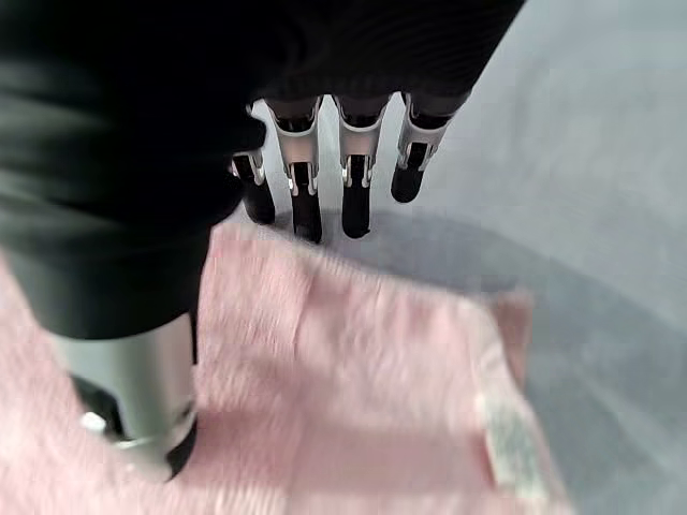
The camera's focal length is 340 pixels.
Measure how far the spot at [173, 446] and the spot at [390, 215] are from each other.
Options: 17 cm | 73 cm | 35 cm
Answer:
17 cm
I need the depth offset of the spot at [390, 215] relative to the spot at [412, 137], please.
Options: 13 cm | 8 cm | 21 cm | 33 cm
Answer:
8 cm
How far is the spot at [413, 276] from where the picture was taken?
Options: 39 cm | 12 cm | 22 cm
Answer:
22 cm
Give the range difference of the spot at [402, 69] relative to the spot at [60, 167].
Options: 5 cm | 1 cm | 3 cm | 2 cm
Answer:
3 cm
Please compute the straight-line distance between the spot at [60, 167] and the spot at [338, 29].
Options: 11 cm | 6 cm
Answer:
6 cm
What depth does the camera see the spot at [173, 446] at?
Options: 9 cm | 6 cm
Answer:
9 cm
